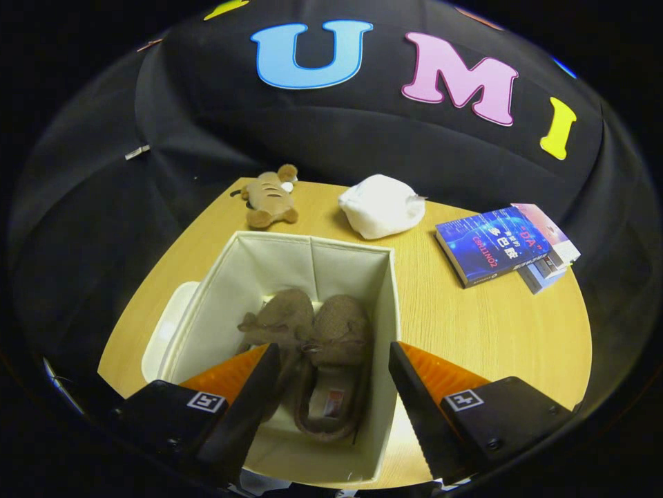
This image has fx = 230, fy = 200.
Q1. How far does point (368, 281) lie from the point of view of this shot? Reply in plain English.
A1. Point (368, 281) lies at roughly 27.5 cm from the camera.

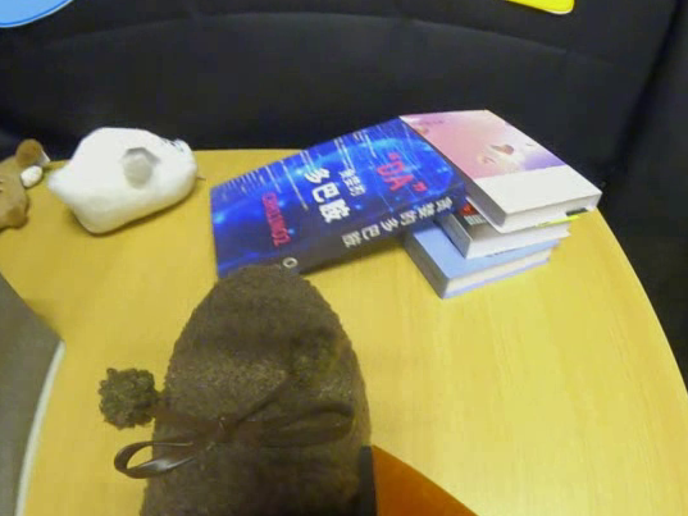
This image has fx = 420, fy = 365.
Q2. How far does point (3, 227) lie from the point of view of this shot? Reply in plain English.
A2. Point (3, 227) lies at roughly 49.9 cm from the camera.

